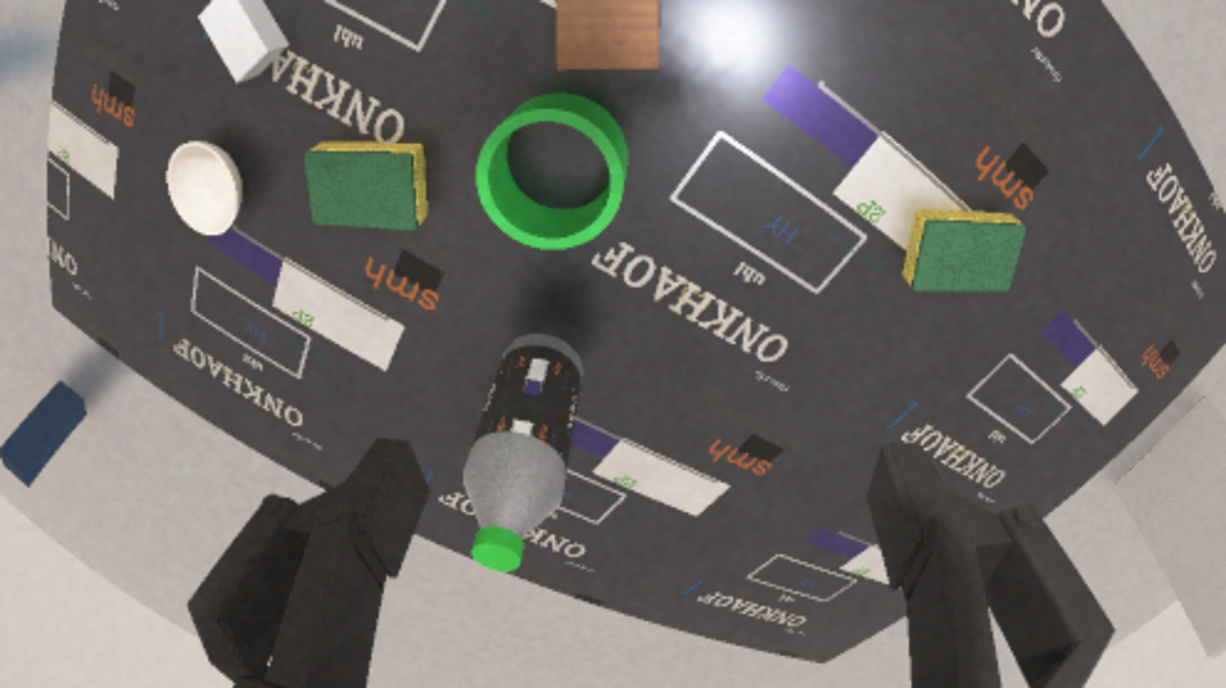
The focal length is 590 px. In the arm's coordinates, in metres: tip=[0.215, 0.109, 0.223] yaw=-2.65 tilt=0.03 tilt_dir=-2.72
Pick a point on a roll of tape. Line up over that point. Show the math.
Roll of tape: at (533, 214)
Spot straight below the gripper: (656, 115)
Gap right in the picture ≈ -0.084 m
Gap up in the picture ≈ -0.060 m
Picture right, in the arm's axes = (cos(yaw), sin(yaw)) = (cos(-2.65), sin(-2.65)) = (-0.882, -0.472)
Picture up, in the arm's axes = (-sin(yaw), cos(yaw)) = (0.472, -0.882)
Move = gap right × picture right + gap up × picture up = -0.084 × (-0.882, -0.472) + (-0.060) × (0.472, -0.882) = (0.046, 0.093) m
New position = tip + move = (0.215, 0.109) + (0.046, 0.093) = (0.261, 0.202) m
Length of the move = √(0.046² + 0.093²) = 0.104 m
Lined up to begin with (within 0.02 m)? 0.104 ≥ 0.02, so no
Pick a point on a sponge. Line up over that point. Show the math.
Sponge: at (367, 184)
Spot straight below the gripper: (656, 115)
Gap right in the picture ≈ -0.200 m
Gap up in the picture ≈ -0.027 m
Picture right, in the arm's axes = (cos(yaw), sin(yaw)) = (cos(-2.65), sin(-2.65)) = (-0.882, -0.472)
Picture up, in the arm's axes = (-sin(yaw), cos(yaw)) = (0.472, -0.882)
Move = gap right × picture right + gap up × picture up = -0.200 × (-0.882, -0.472) + (-0.027) × (0.472, -0.882) = (0.164, 0.118) m
New position = tip + move = (0.215, 0.109) + (0.164, 0.118) = (0.379, 0.227) m
Length of the move = √(0.164² + 0.118²) = 0.202 m
Lined up to begin with (within 0.02 m)? 0.202 ≥ 0.02, so no
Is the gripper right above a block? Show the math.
Block: at (608, 18)
Spot straight below the gripper: (656, 115)
Gap right in the picture ≈ -0.023 m
Gap up in the picture ≈ 0.069 m
Picture right, in the arm's axes = (cos(yaw), sin(yaw)) = (cos(-2.65), sin(-2.65)) = (-0.882, -0.472)
Picture up, in the arm's axes = (-sin(yaw), cos(yaw)) = (0.472, -0.882)
Move = gap right × picture right + gap up × picture up = -0.023 × (-0.882, -0.472) + 0.069 × (0.472, -0.882) = (0.053, -0.050) m
New position = tip + move = (0.215, 0.109) + (0.053, -0.050) = (0.268, 0.059) m
Length of the move = √(0.053² + (-0.050)²) = 0.073 m
Lined up (within 0.02 m)? 0.073 ≥ 0.02, so no
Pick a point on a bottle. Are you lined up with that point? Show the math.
Bottle: at (521, 446)
Spot straight below the gripper: (656, 115)
Gap right in the picture ≈ -0.089 m
Gap up in the picture ≈ -0.171 m
Picture right, in the arm's axes = (cos(yaw), sin(yaw)) = (cos(-2.65), sin(-2.65)) = (-0.882, -0.472)
Picture up, in the arm's axes = (-sin(yaw), cos(yaw)) = (0.472, -0.882)
Move = gap right × picture right + gap up × picture up = -0.089 × (-0.882, -0.472) + (-0.171) × (0.472, -0.882) = (-0.002, 0.193) m
New position = tip + move = (0.215, 0.109) + (-0.002, 0.193) = (0.213, 0.302) m
Length of the move = √((-0.002)² + 0.193²) = 0.193 m
Lined up (within 0.02 m)? 0.193 ≥ 0.02, so no
